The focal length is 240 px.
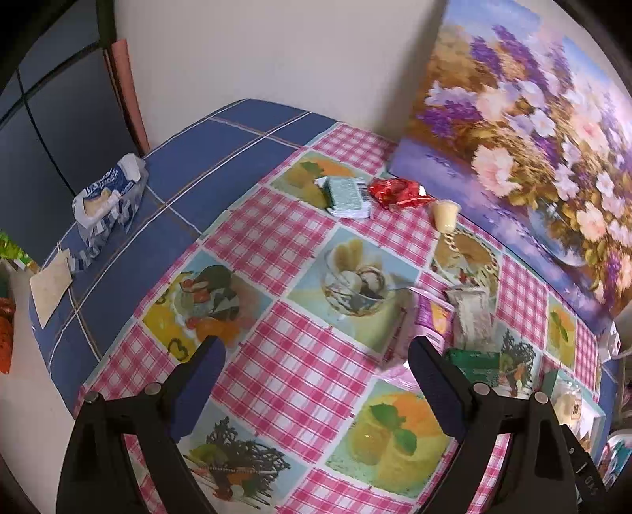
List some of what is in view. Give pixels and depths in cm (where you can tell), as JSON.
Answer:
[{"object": "blue-and-white bag", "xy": [106, 198]}, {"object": "pink snack packet", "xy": [419, 332]}, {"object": "flower painting", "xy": [533, 130]}, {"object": "counter", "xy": [276, 367], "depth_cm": 21.7}, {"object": "red foil wrapper", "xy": [397, 192], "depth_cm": 28.8}, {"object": "pale green barcode packet", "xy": [347, 195], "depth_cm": 29.3}]

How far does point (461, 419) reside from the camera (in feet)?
0.193

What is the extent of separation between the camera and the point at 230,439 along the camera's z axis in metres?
0.178

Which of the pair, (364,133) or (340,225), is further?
(364,133)

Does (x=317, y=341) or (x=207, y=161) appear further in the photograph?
(x=207, y=161)

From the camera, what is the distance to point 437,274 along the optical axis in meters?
0.276

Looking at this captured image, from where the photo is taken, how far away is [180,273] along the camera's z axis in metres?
0.258

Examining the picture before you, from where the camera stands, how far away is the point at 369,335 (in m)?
0.237

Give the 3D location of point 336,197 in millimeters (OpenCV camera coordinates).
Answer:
(27, -91, 291)

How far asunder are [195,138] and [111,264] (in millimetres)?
306

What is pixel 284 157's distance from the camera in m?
0.367

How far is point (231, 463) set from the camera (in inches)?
6.50

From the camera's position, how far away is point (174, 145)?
0.392 meters

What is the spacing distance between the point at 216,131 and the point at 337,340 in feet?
1.510

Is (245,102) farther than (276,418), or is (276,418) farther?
(245,102)

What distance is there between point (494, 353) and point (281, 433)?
0.235 metres

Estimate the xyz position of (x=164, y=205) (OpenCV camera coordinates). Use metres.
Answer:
(-0.228, -0.100, 0.309)

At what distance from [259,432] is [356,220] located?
0.879 ft
